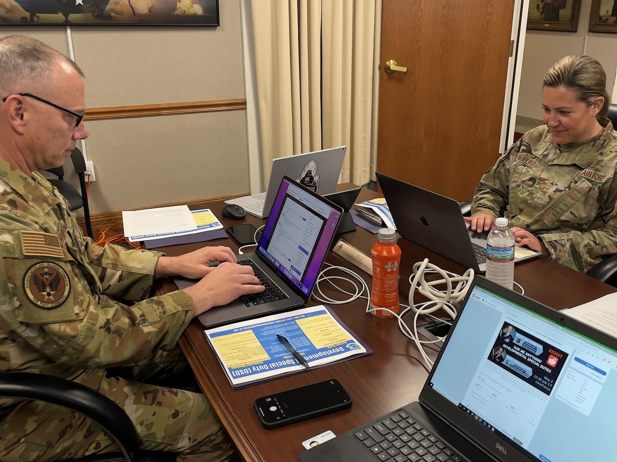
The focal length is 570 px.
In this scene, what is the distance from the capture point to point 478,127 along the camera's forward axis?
3.59m

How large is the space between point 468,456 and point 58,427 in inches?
32.2

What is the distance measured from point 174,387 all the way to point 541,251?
1.11 metres

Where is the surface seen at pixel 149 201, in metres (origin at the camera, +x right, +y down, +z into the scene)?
(-1.00, -0.18, 3.61)

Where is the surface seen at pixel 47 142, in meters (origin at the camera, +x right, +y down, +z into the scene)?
(-0.57, -0.20, 1.27)

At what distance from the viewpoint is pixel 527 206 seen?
1.98 meters

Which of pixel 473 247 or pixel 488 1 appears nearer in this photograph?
pixel 473 247

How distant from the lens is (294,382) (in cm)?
105

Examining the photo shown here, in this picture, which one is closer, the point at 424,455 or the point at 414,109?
the point at 424,455

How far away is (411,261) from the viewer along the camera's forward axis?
1.59 m

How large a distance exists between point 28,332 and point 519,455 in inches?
35.7

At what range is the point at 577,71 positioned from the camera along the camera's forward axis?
1774 millimetres

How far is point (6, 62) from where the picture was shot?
3.94 ft

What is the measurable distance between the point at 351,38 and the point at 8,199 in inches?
112

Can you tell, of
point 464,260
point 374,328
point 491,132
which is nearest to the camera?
point 374,328

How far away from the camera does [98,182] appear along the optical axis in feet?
11.3

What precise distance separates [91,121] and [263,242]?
7.08ft

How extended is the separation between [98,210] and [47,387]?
2588 mm

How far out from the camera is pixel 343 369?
1.09 m

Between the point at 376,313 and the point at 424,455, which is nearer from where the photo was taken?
the point at 424,455

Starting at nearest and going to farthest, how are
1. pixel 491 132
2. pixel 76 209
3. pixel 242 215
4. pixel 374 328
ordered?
pixel 374 328 < pixel 242 215 < pixel 76 209 < pixel 491 132

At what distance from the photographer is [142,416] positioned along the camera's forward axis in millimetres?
1215

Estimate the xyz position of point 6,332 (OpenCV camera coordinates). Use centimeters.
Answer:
(-60, 20, 115)
